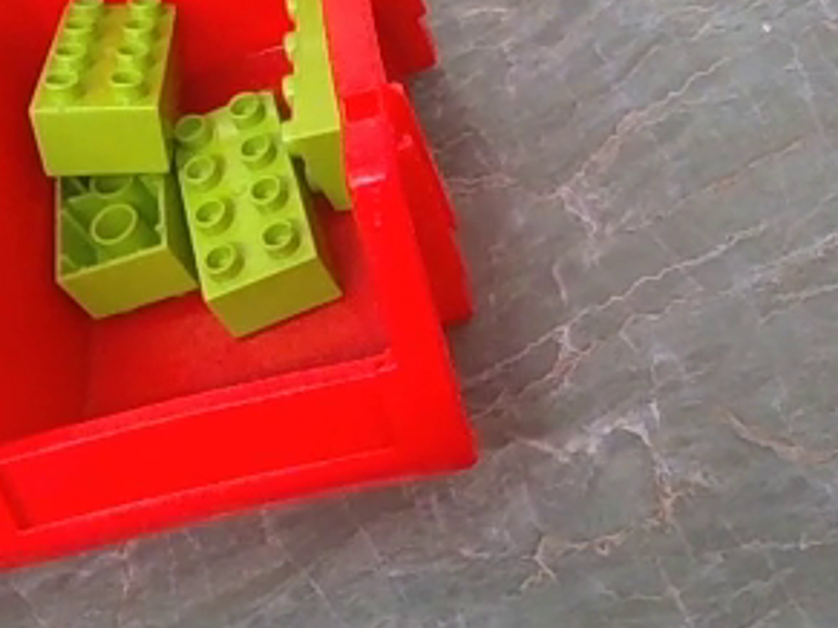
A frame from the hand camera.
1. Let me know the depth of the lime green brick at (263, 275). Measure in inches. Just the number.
11.3
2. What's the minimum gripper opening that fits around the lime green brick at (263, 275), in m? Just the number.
0.031
